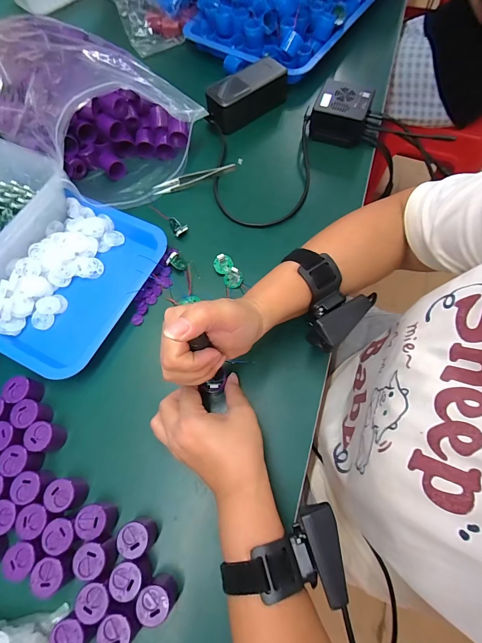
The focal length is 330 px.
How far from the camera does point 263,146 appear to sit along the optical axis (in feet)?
1.747

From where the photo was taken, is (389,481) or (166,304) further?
(166,304)

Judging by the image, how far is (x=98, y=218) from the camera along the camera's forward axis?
44.3 cm

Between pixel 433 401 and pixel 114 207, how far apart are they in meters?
0.435

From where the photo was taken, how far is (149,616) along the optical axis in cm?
27.1

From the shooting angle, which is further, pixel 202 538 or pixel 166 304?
pixel 166 304

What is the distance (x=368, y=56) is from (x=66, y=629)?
0.942m

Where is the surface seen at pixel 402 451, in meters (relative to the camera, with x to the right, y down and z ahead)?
(0.123, 0.099, 0.249)

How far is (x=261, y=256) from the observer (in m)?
0.438

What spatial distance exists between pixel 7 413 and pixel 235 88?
1.760 ft

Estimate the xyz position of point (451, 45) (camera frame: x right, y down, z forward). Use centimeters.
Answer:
(49.3, -64.8, 76.9)

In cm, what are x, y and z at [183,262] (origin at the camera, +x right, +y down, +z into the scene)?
(-7.6, -7.8, 43.3)

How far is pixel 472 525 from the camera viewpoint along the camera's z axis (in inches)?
7.73

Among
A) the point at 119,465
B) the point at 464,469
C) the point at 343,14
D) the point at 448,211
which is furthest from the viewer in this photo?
the point at 343,14

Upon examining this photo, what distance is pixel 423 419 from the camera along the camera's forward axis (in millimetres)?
247

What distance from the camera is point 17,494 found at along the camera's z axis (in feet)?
1.017

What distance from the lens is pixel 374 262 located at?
1.054ft

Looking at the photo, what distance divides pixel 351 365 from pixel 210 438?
251mm

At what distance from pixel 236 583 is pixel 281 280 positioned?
0.824 feet

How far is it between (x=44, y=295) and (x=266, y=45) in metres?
0.557

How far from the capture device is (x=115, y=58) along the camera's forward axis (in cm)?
42.6

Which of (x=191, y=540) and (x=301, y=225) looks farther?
(x=301, y=225)

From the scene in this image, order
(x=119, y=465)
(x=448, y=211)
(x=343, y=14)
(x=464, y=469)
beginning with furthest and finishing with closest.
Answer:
(x=343, y=14) → (x=119, y=465) → (x=448, y=211) → (x=464, y=469)
